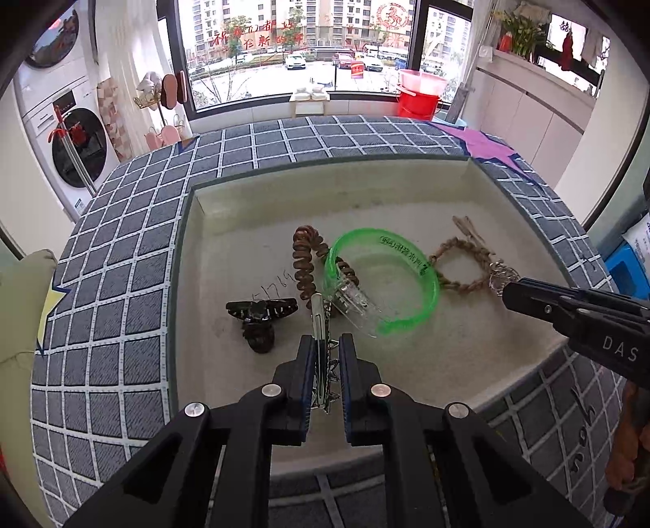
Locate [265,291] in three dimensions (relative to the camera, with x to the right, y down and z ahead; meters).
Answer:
(-0.041, 0.009, 0.163)

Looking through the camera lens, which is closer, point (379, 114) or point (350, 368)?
point (350, 368)

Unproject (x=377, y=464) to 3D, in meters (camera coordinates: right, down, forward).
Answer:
(0.027, 0.102, 0.106)

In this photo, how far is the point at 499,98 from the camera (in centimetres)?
110.4

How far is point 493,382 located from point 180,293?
207 mm

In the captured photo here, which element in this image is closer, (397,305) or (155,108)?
(397,305)

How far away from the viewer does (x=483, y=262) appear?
0.577 feet

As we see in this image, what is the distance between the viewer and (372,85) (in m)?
1.515

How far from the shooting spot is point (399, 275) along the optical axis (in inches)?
6.76

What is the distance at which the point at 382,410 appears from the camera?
7.2 centimetres

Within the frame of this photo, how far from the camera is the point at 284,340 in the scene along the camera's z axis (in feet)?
0.472

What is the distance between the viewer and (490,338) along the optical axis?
5.71 inches

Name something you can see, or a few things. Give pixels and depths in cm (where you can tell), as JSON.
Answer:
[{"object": "shallow cream tray", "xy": [191, 252], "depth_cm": 16.3}, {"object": "translucent green bangle", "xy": [406, 284]}, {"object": "grey checked cloth", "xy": [122, 228], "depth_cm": 20.4}, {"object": "brown coiled bracelet", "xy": [305, 264]}, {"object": "slim silver hair clip", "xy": [319, 321]}]

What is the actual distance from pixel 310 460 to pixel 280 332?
77 millimetres

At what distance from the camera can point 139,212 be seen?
217mm

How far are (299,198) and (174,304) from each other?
136 millimetres

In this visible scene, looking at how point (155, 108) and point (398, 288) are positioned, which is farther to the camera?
point (155, 108)

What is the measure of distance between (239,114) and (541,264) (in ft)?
6.569
